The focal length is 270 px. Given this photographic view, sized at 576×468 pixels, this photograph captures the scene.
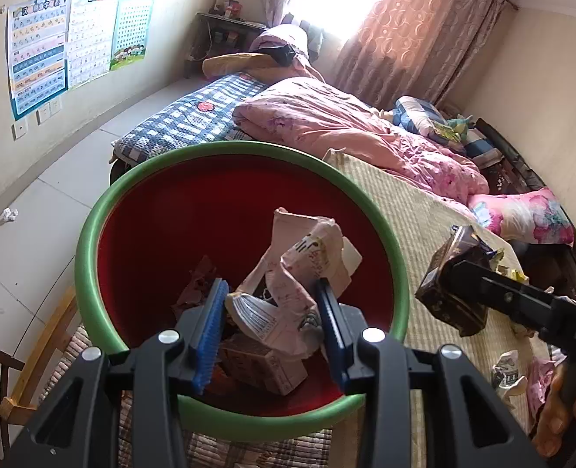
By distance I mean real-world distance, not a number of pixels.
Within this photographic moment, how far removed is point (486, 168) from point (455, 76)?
3.922 feet

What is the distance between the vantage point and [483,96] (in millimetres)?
1949

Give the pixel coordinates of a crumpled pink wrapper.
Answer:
[296, 276]

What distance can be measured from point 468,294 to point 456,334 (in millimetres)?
189

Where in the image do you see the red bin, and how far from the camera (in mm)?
(109, 206), 144 mm

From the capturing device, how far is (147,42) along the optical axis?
1.368 metres

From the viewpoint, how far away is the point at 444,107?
2253mm

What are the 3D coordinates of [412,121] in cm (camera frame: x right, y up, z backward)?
(88.3, 77.2, -161.8)

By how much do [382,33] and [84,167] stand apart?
270.6 centimetres

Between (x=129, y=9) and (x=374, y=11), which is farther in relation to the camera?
(x=374, y=11)

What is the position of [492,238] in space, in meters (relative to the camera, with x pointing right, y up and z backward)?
(0.465, -0.019, -0.479)

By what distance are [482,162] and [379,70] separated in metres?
1.392

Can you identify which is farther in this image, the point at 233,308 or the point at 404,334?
the point at 404,334

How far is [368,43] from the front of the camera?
203.6 centimetres

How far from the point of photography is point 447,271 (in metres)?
0.128

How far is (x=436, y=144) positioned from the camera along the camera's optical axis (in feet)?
4.877

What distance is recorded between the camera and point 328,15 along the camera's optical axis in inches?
76.54

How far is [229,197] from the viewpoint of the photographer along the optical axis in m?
0.260
